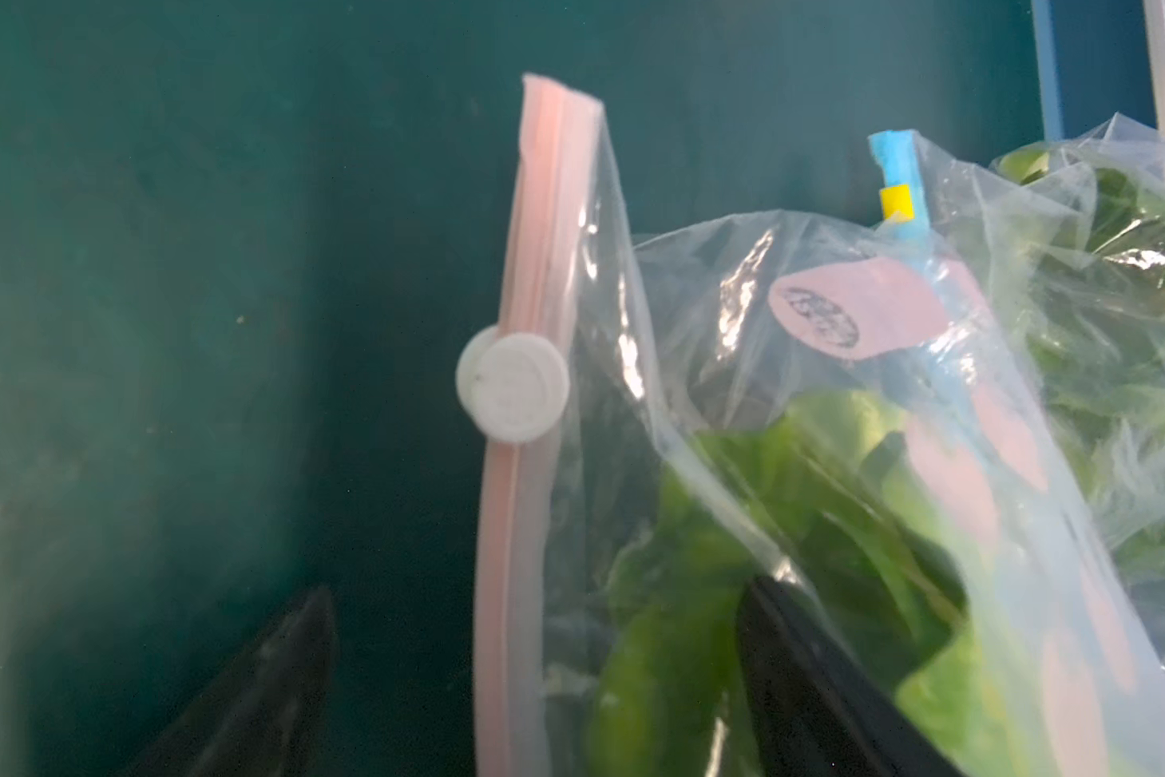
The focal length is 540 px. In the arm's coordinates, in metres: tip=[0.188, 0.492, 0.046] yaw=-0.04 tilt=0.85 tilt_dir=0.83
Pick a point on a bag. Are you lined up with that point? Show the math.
Bag: pixel (1115, 258)
Spot straight below the gripper: (468, 579)
Offset right in the image ≈ 0.298 m
Offset up in the image ≈ 0.098 m
Image right, in the arm's axes = (cos(yaw), sin(yaw)) = (cos(-0.04), sin(-0.04)) = (0.999, -0.040)
Image up, in the arm's axes = (-sin(yaw), cos(yaw)) = (0.040, 0.999)
Move = offset right × image right + offset up × image up = 0.298 × (0.999, -0.040) + 0.098 × (0.040, 0.999) = (0.302, 0.086) m
New position = tip + move = (0.188, 0.492) + (0.302, 0.086) = (0.490, 0.578) m
Distance to move = √(0.302² + 0.086²) = 0.314 m
Lined up (within 0.02 m)? 0.314 ≥ 0.02, so no
